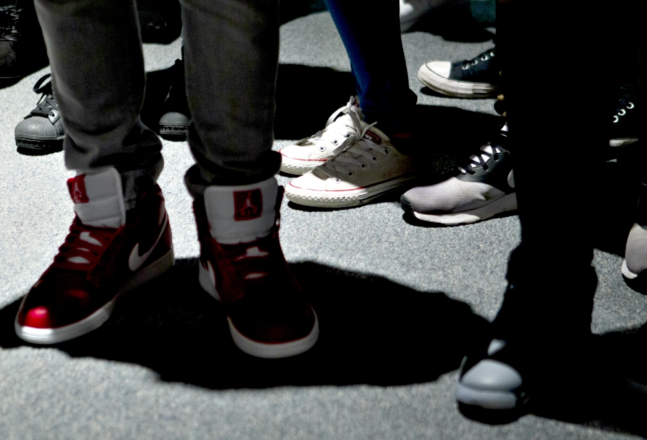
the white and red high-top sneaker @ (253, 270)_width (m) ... 0.1
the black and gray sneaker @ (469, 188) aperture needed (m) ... 0.1
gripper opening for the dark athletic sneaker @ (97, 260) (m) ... 0.1
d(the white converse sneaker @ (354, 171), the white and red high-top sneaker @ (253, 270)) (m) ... 0.4
